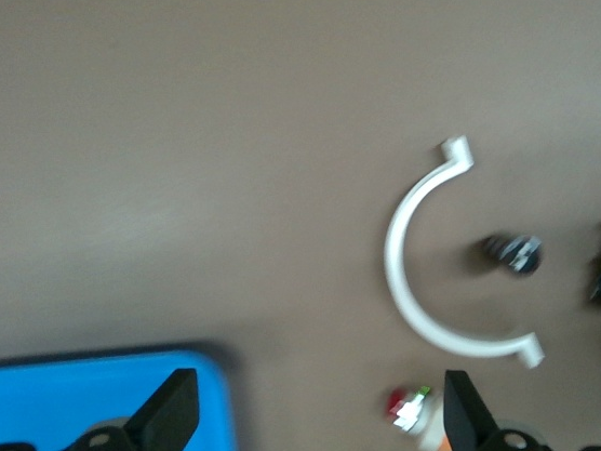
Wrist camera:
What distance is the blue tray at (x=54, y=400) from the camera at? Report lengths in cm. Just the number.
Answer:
36.7
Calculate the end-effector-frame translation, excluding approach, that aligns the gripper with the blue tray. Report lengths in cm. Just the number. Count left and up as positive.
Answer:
[+24.9, -10.2]
